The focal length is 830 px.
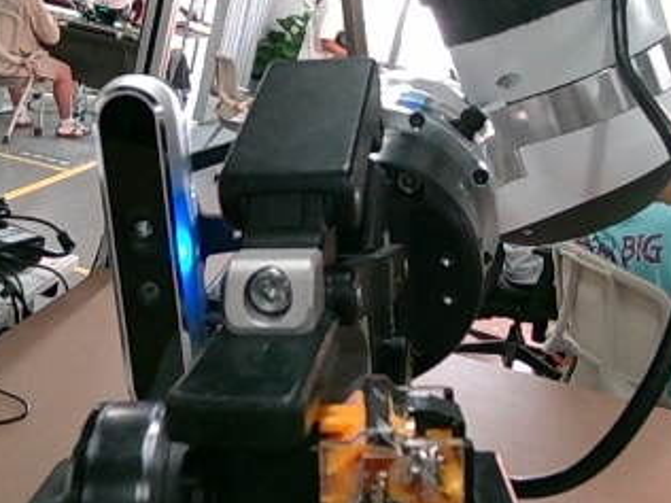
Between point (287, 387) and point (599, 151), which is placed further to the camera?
point (599, 151)

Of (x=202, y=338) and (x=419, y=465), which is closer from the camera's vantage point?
(x=419, y=465)

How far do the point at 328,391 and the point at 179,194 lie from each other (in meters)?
0.11

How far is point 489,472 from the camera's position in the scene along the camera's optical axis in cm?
15.0

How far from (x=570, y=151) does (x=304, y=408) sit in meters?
0.25

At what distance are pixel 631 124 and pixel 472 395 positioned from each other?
40.01 inches

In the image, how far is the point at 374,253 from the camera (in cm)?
22.9

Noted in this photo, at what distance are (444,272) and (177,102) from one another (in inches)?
4.32

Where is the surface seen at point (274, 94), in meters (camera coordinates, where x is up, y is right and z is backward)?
(0.046, -0.018, -0.237)

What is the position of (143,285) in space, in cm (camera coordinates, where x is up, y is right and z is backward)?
(-1.0, -5.9, -25.4)

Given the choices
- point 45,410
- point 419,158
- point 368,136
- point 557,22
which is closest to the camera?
point 368,136

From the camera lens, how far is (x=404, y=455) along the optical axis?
137 millimetres

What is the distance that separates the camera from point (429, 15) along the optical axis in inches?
14.35

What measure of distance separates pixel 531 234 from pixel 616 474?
2.955 ft

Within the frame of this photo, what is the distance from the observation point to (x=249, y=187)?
198 millimetres

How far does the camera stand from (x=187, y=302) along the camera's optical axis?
0.809 ft

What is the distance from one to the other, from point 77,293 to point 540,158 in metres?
1.09

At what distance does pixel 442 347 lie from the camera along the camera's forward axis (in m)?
0.30

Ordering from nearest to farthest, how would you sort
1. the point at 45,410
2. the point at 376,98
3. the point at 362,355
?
the point at 362,355, the point at 376,98, the point at 45,410

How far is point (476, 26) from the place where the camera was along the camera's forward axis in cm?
34.9

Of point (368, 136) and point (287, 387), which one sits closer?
point (287, 387)

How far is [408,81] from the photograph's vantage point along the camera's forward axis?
1.120ft

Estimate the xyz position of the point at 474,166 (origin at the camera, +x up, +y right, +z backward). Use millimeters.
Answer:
(32, 51, -303)
